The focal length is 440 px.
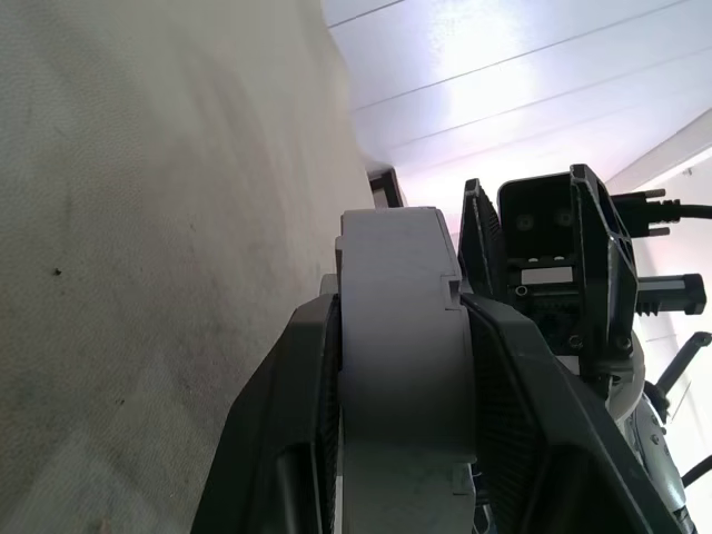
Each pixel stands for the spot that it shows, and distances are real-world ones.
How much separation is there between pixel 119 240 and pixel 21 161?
2.6 cm

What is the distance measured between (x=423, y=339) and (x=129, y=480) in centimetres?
6.9

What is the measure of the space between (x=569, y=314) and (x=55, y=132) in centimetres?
15.8

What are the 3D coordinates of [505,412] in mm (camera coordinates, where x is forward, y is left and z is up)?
(64, -22, -21)

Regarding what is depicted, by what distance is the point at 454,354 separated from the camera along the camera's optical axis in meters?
0.077

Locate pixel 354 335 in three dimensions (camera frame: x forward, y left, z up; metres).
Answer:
(0.080, 0.000, -0.012)

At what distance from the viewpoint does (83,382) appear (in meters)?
0.088

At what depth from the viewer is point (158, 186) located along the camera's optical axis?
12.8 centimetres

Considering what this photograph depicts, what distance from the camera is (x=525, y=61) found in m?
0.861

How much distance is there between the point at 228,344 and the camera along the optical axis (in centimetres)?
14.2

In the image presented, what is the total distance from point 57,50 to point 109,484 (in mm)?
100

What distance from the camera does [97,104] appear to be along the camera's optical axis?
4.40 inches

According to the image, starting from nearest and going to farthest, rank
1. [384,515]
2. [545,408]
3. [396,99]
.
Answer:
[545,408]
[384,515]
[396,99]

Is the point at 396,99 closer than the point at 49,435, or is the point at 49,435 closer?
the point at 49,435

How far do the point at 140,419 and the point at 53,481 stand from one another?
0.022 meters

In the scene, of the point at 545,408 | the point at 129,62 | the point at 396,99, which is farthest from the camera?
the point at 396,99

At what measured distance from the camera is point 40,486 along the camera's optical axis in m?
0.075

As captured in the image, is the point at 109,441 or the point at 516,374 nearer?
the point at 516,374

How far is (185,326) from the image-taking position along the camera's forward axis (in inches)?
4.83

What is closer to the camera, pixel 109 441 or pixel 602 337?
pixel 109 441

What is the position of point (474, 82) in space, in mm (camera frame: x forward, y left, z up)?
(913, -247, 391)

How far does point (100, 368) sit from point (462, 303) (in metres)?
0.077

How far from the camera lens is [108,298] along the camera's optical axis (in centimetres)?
10.0
